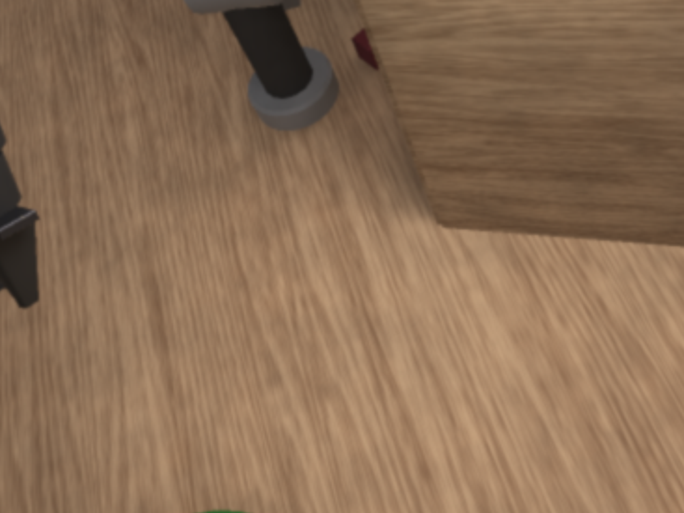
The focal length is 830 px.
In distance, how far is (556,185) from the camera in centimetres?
71.0

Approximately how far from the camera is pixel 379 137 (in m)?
0.91

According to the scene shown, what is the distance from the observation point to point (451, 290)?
0.79 metres

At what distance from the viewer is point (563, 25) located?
0.54 m

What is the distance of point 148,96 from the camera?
1.05m

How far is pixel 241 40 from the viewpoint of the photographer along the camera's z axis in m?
0.86

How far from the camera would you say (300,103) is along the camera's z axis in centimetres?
91.8
